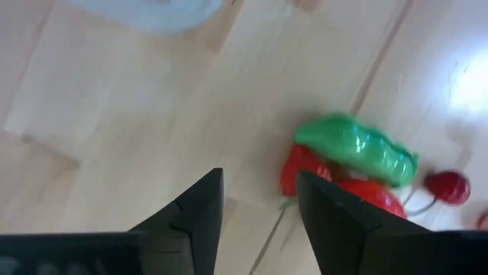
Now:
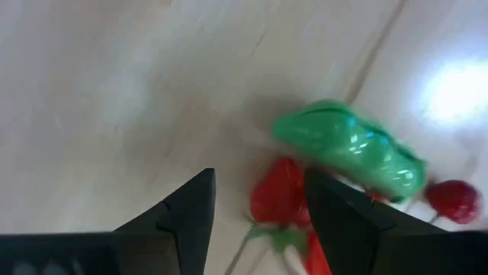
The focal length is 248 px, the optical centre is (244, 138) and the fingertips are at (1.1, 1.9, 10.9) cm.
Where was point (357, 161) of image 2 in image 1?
[361, 158]
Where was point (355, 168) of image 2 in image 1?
[360, 162]
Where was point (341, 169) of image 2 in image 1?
[349, 162]
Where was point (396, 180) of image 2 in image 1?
[393, 171]
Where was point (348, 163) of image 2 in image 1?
[354, 158]
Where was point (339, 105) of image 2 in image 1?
[344, 118]
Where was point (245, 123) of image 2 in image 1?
[276, 129]
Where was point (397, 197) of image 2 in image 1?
[396, 184]
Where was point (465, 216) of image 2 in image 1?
[458, 200]
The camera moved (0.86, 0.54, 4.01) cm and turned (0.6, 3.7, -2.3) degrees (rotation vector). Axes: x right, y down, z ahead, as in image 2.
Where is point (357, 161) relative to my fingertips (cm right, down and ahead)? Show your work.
In image 1: (361, 158)
Lens distortion: small
With the camera's turn undone = (361, 158) rotated by (-0.6, -3.7, 2.3) degrees = (341, 164)
Shift in x = 341 - 357 = -16 px
Pixels from centre = 341 - 244 = 97 px
Depth = (focal length × move right - pixels from centre × move ahead) / shift = (248 × 0.86 - 97 × 4.01) / (-16) = (213.28 - 388.97) / (-16) = -175.69 / (-16) = 11.0 cm
Right of the camera = (x - centre x) × depth / focal length = (357 - 244) × 11.0 / 248 = 5.0 cm
Down from the camera = (y - centre y) × depth / focal length = (161 - 138) × 11.0 / 248 = 1.0 cm
From the fingertips = (right, down, depth) - fingertips = (5.0, 1.0, 11.0) - (1.1, 1.9, 10.9) = (3.9, -0.9, 0.1) cm
Would closing now pinch that exact spot? maybe
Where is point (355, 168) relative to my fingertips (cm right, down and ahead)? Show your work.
In image 1: (360, 162)
Lens distortion: small
With the camera's turn undone = (360, 162) rotated by (-0.6, -3.7, 2.3) degrees = (340, 168)
Shift in x = 340 - 355 = -15 px
Pixels from centre = 340 - 244 = 96 px
Depth = (focal length × move right - pixels from centre × move ahead) / shift = (248 × 0.86 - 96 × 4.01) / (-15) = (213.28 - 384.96) / (-15) = -171.68 / (-15) = 11.4 cm
Right of the camera = (x - centre x) × depth / focal length = (355 - 244) × 11.4 / 248 = 5.1 cm
Down from the camera = (y - centre y) × depth / focal length = (168 - 138) × 11.4 / 248 = 1.4 cm
From the fingertips = (right, down, depth) - fingertips = (5.1, 1.4, 11.4) - (1.1, 1.9, 10.9) = (4.0, -0.5, 0.5) cm
Would closing now pinch that exact spot? maybe
